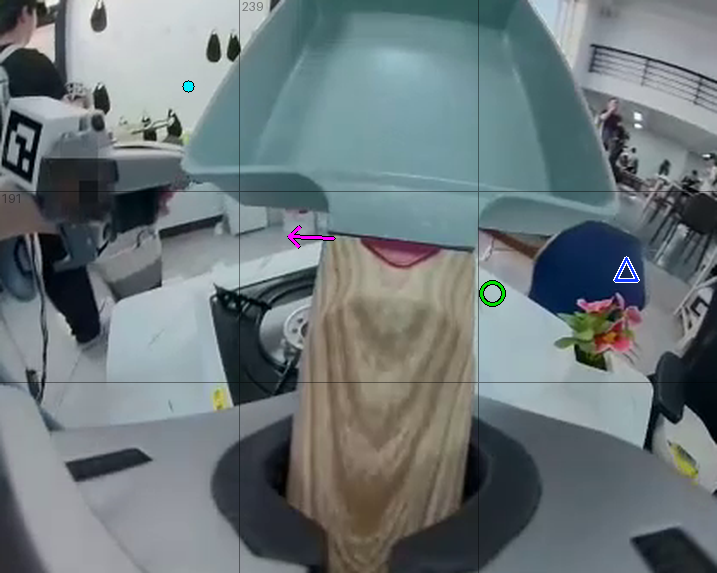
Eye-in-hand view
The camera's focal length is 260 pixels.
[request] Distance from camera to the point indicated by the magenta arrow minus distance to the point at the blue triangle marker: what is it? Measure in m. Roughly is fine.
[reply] around 1.52 m
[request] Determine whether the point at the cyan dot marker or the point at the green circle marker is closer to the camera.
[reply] the point at the green circle marker
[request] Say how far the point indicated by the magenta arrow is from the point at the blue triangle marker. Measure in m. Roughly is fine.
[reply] around 2.21 m
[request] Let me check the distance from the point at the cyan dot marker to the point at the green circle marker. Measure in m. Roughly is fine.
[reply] around 2.77 m
